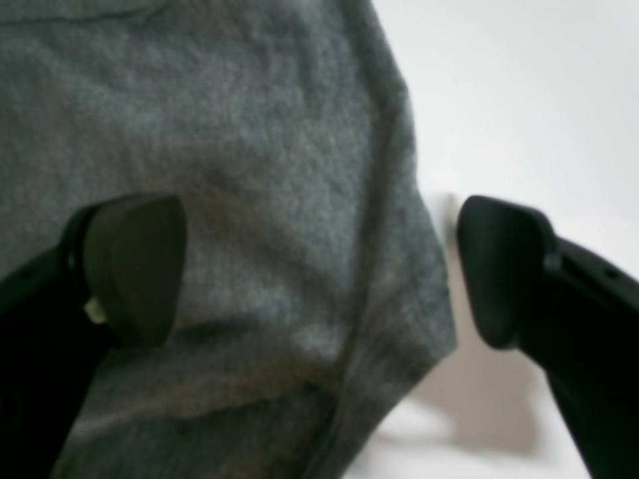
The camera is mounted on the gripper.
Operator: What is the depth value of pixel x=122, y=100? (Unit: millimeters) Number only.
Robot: 95
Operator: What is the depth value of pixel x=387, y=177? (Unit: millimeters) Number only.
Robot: 93
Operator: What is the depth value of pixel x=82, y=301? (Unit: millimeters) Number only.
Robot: 63
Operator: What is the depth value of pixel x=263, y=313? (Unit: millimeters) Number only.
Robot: 92
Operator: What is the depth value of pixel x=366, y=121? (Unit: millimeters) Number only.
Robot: 94
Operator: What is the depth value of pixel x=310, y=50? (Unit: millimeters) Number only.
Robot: 93
